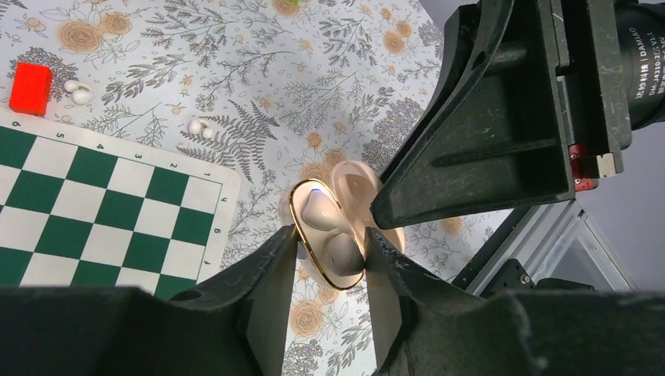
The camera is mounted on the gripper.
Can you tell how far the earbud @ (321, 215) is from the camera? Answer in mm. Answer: 139 millimetres.
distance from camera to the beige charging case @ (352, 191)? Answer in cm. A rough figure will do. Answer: 15 centimetres.
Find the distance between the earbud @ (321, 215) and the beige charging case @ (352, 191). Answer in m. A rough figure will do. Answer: 0.02 metres.
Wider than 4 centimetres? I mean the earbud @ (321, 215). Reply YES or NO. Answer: NO.
